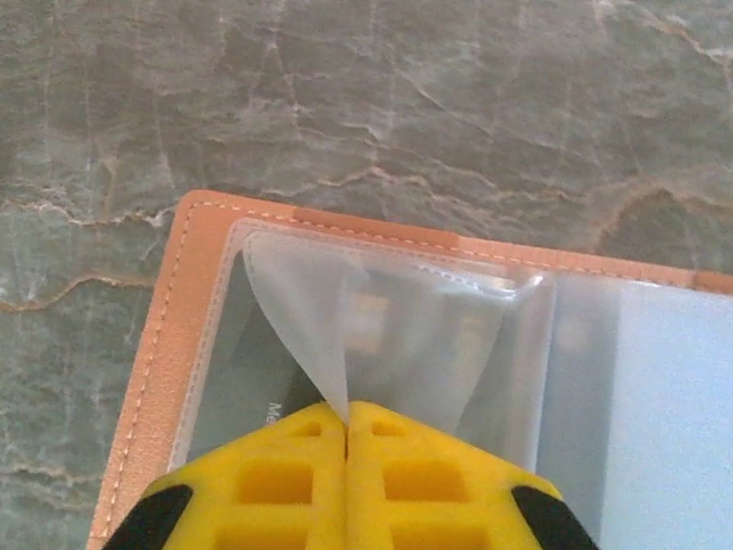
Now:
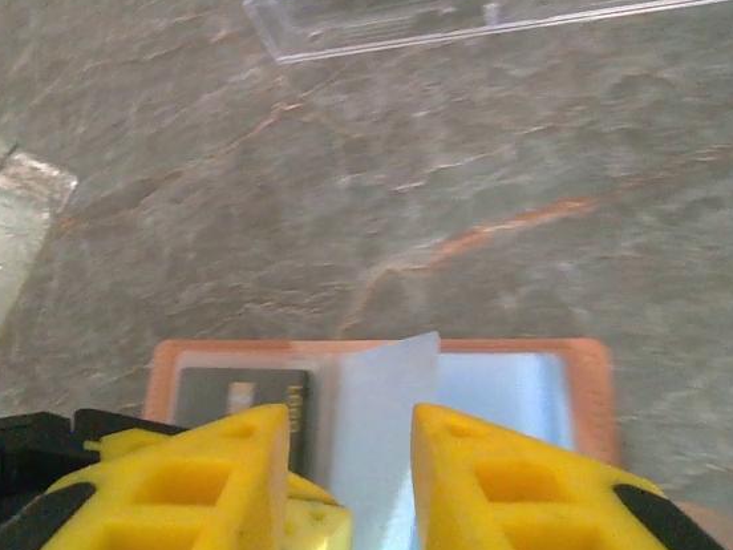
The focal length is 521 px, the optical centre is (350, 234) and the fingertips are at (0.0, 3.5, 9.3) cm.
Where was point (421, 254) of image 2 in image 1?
[731, 183]
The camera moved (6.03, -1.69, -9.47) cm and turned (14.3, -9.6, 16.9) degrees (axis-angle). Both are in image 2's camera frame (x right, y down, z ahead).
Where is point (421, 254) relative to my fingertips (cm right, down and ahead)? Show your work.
Match in image 1: (731, 183)
Lens distortion: small
With the camera's turn undone = (731, 183) rotated by (-14.3, 9.6, -16.9) degrees = (856, 177)
Parallax in x = 856 - 421 = 435 px
Pixels from centre = 856 - 350 = 506 px
Depth = (focal length * move right - pixels from centre * move ahead) / parallax = (521 * 6.03 - 506 * (-9.47)) / 435 = (3141.63 - (-4791.82)) / 435 = 7933.45 / 435 = 18.2 cm
Right of the camera = (x - centre x) * depth / focal length = (421 - 350) * 18.2 / 521 = 2.5 cm
Down from the camera = (y - centre y) * depth / focal length = (254 - 234) * 18.2 / 521 = 0.7 cm
From the fingertips = (right, down, depth) - fingertips = (2.5, 0.7, 18.2) - (0.0, 3.5, 9.3) = (2.5, -2.8, 8.9) cm
Between the fingers? no
